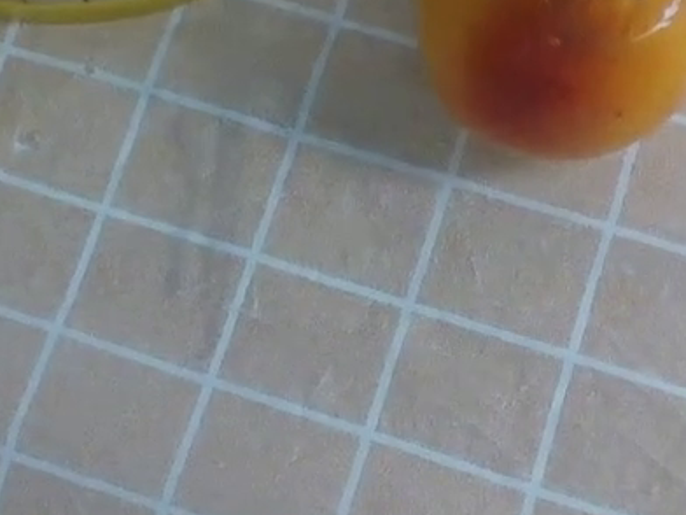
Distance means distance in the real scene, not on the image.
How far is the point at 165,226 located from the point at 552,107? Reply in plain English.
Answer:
Roughly 0.127 m.
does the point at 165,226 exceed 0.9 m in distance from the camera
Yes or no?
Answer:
No.
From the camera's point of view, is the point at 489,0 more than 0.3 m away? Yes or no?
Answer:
Yes.
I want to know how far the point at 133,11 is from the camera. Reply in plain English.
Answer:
0.496 m from the camera.
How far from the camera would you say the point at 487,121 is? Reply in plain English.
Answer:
Its depth is about 0.448 m.
